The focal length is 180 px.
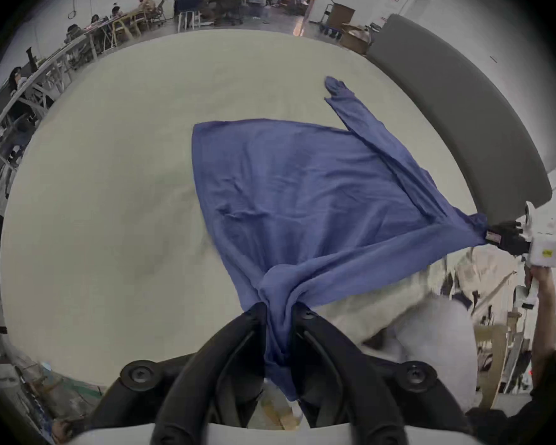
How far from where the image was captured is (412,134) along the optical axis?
20.76 inches

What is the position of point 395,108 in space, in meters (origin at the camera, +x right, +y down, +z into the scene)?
(0.513, -0.502, 0.574)

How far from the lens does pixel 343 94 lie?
48.6 cm

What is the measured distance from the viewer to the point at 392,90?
0.69m

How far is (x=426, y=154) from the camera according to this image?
19.97 inches

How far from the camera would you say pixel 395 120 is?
0.52 metres

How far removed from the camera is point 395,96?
657 millimetres

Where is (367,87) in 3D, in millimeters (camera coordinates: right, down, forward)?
(394, -594, 580)

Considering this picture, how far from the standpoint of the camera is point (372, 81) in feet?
2.12

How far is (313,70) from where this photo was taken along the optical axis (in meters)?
0.51

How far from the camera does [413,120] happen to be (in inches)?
23.65
